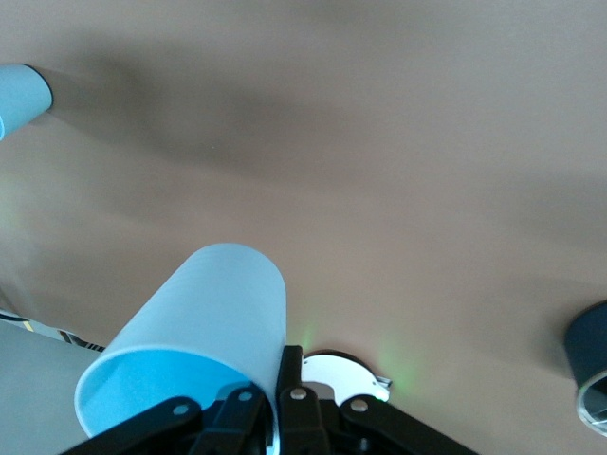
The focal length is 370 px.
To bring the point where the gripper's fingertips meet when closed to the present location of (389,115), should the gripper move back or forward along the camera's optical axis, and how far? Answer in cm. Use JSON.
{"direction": "forward", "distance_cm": 20.0}

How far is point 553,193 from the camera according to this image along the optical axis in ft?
1.200

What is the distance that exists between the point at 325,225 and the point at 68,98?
363 millimetres

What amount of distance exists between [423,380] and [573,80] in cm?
49.4

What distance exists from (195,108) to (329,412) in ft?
1.272

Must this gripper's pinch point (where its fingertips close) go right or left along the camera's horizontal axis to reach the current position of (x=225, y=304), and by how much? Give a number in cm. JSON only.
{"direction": "left", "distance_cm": 2.1}

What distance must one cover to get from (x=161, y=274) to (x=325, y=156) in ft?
1.278

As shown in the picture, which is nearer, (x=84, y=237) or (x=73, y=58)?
(x=73, y=58)

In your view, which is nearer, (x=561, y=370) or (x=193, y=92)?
(x=193, y=92)

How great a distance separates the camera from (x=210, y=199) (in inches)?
19.68

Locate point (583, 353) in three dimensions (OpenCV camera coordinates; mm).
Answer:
(318, 142, 416)

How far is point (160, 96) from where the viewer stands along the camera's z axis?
42.2 centimetres

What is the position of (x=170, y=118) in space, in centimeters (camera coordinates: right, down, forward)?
(-16.2, -13.3, 43.7)

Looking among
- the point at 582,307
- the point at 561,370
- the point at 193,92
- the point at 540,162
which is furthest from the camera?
the point at 561,370

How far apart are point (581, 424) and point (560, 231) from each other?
389 mm

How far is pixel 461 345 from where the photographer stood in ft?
1.768

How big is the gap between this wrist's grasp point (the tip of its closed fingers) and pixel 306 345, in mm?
507

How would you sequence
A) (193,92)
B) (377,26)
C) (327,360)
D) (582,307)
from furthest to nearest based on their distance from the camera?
(327,360) > (582,307) > (193,92) > (377,26)

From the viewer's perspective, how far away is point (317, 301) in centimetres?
56.9

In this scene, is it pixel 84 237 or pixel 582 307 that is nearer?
pixel 582 307

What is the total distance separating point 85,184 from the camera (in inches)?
21.68

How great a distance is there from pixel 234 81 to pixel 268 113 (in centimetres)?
4.8

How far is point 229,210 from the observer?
1.648ft

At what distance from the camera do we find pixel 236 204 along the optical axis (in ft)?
1.613

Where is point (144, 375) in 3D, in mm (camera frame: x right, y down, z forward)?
(-74, 67, 166)

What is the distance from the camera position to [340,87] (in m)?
0.361

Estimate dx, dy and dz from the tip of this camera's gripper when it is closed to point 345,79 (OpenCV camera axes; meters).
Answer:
(0.049, -0.205, 0.191)
